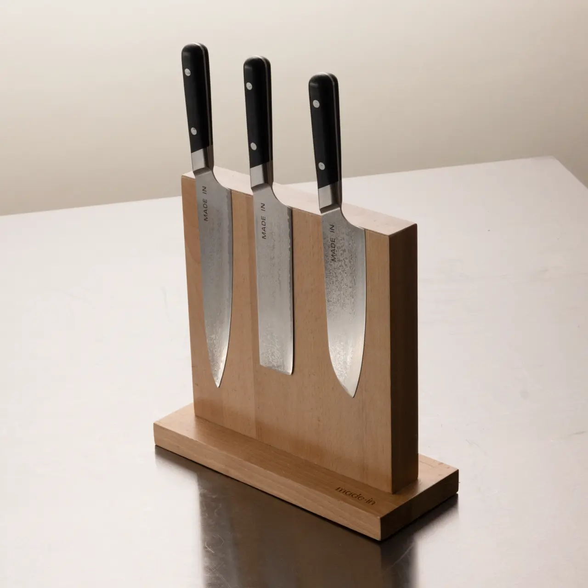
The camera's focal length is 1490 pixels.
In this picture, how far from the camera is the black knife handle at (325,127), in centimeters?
132.7 cm

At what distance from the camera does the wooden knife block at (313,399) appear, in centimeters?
145.9 cm

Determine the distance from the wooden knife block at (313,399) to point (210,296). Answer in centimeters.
15.6 cm

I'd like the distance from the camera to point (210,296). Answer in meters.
1.516 m

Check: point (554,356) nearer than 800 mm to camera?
no

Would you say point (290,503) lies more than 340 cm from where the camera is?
no

